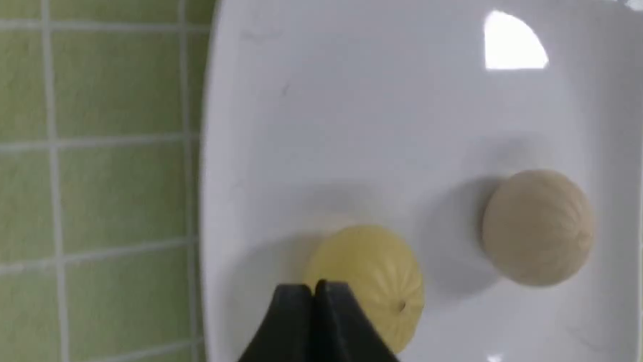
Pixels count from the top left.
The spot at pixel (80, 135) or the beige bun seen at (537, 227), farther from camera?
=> the beige bun seen at (537, 227)
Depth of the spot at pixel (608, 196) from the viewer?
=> 353 millimetres
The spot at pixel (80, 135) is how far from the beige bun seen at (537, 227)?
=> 194 millimetres
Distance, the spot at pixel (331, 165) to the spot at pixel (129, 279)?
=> 94 millimetres
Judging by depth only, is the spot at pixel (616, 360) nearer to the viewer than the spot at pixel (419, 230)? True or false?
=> false
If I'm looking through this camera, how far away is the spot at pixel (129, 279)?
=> 243 millimetres
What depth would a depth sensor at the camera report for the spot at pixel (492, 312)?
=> 328 millimetres
